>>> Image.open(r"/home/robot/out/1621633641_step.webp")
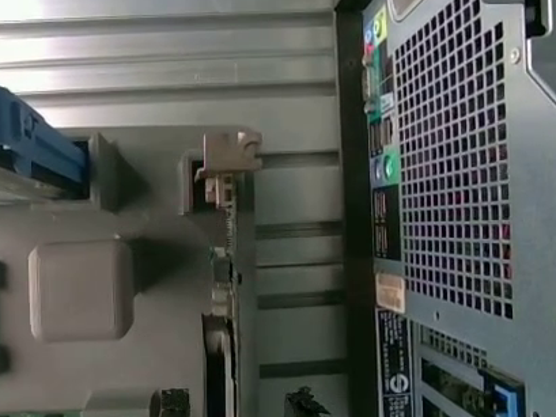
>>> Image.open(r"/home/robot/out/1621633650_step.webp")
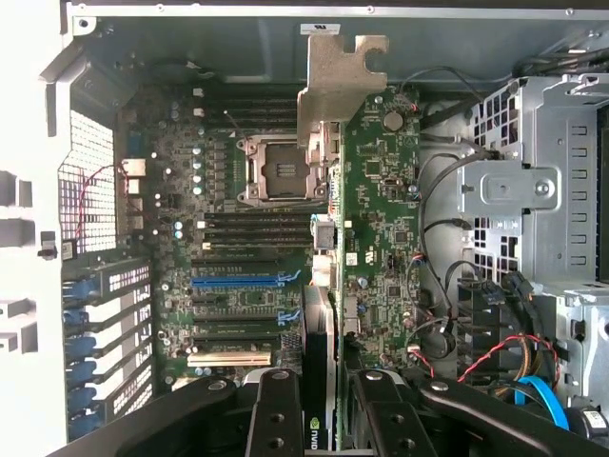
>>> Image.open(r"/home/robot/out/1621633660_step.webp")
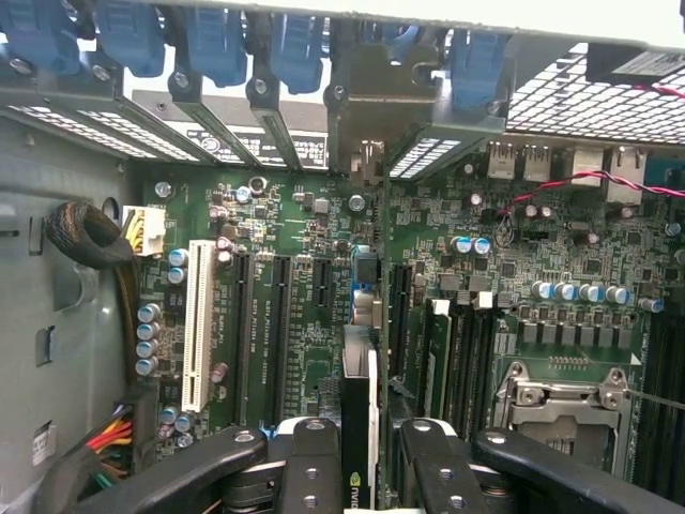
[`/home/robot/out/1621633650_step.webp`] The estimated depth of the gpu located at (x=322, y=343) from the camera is 0.126 m.
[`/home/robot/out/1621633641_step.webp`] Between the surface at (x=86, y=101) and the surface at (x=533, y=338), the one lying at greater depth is the surface at (x=86, y=101).
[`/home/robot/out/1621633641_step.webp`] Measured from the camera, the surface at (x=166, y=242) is 0.292 m away.
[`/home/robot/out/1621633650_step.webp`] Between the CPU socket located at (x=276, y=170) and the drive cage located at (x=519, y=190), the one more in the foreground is the drive cage.
